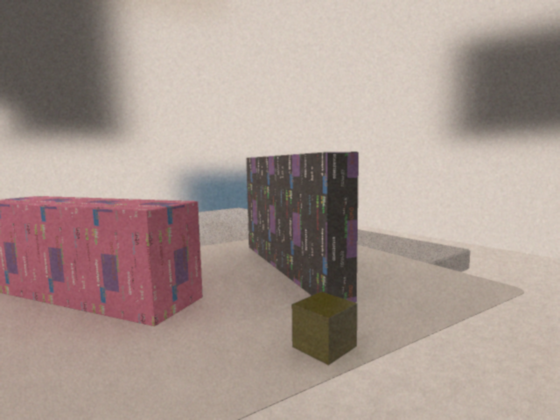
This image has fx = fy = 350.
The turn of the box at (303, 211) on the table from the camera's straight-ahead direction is 22°.
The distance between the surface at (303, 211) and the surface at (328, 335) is 5.4 inches.
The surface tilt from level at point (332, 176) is 90°.
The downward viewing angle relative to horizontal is 8°.
